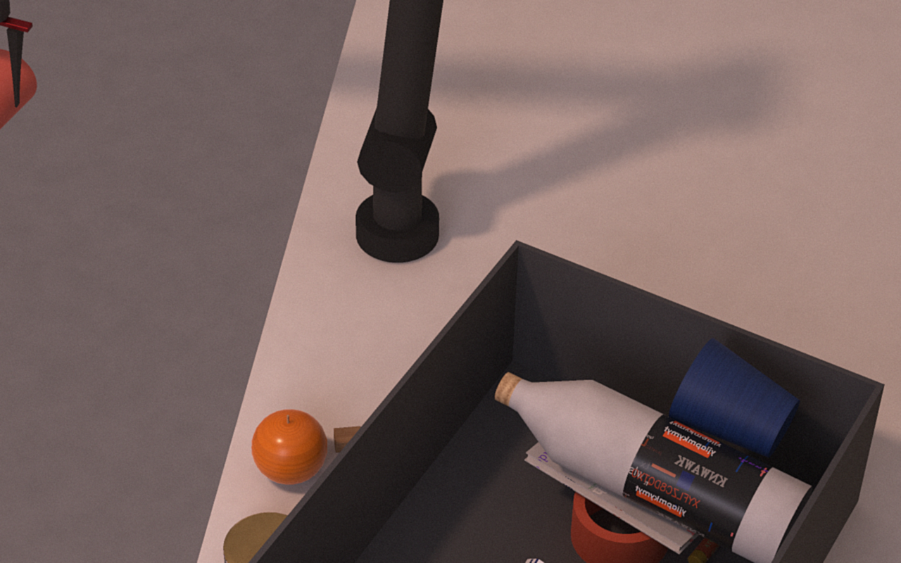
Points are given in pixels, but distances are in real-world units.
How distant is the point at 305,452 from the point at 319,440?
0.071 feet

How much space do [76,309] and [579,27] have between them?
1.251m

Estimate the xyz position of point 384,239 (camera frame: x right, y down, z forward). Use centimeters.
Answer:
(-7.3, -4.7, 236.3)

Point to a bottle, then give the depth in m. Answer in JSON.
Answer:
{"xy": [660, 464], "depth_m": 1.981}

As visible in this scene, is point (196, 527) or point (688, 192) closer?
point (688, 192)

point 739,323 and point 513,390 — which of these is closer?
point 513,390

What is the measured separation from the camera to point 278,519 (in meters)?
2.063

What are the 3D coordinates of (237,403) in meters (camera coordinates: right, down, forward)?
(-0.346, 0.199, 3.448)

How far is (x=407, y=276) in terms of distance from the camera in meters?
2.370

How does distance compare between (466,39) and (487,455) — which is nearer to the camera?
(487,455)

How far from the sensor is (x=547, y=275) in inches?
85.15

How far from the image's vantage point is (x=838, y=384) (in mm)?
2045

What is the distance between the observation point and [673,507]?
198.5cm

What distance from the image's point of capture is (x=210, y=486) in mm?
3317

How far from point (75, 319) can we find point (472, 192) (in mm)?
1299

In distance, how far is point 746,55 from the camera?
8.787ft

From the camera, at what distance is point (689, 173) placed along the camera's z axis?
98.76 inches

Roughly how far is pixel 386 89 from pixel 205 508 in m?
1.219
